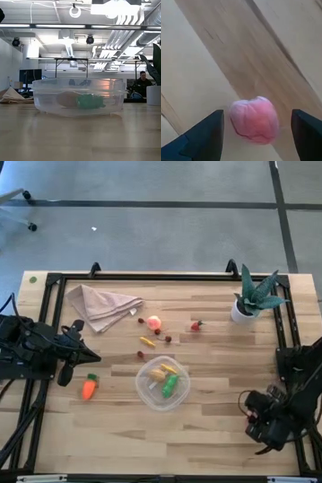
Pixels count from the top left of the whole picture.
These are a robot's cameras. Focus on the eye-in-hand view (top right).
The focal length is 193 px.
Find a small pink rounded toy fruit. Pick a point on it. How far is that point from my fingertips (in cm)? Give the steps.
Where the fingertips would meet: at (260, 117), depth ~ 10.9 cm
Small pink rounded toy fruit: at (255, 120), depth ~ 11.6 cm
Forward = object depth - fingertip depth = 11.6 - 10.9 = 0.7 cm
Right of the fingertips ~ -0.2 cm
Down from the fingertips ~ 0.3 cm
Total distance = sqrt(forward**2 + right**2 + down**2) = sqrt(0.7**2 + (-0.2)**2 + 0.3**2) = 0.8 cm
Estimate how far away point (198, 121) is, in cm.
13.5
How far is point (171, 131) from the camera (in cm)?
13.6
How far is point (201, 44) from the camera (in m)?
0.132
